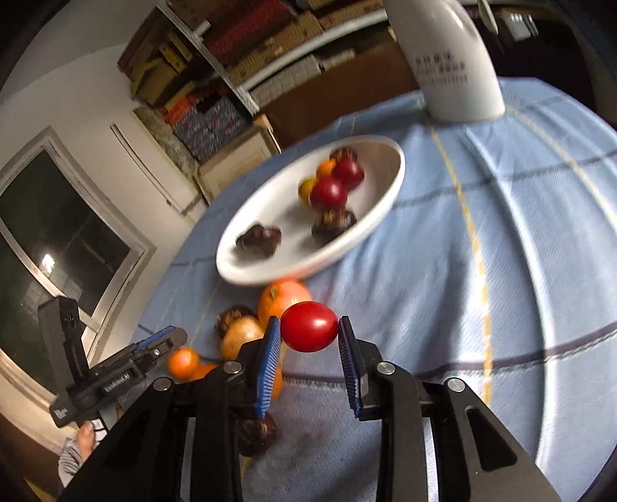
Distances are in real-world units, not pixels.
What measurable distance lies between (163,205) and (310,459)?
1.53 meters

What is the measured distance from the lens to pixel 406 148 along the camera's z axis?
0.28 m

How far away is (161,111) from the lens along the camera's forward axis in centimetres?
116.1

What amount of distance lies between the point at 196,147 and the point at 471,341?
173.5 cm

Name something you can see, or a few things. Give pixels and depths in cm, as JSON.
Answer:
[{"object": "tomato", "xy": [309, 326], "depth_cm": 11.2}]

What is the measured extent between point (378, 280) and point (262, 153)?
1192 millimetres

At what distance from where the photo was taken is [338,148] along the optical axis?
31.3 cm

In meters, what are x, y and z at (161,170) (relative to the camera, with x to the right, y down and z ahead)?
(-0.952, -0.596, 1.222)

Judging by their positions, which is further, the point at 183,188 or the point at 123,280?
the point at 183,188

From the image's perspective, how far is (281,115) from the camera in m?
1.04

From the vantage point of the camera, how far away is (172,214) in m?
1.30

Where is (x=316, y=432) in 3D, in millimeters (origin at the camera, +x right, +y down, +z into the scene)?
(4, 109, 126)

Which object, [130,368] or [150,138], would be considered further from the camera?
[150,138]

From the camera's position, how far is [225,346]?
0.580 ft

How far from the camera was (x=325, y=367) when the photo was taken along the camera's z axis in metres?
0.16

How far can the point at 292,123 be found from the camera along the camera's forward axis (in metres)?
1.06

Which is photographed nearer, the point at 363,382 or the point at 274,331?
the point at 363,382

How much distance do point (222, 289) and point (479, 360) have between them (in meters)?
0.30
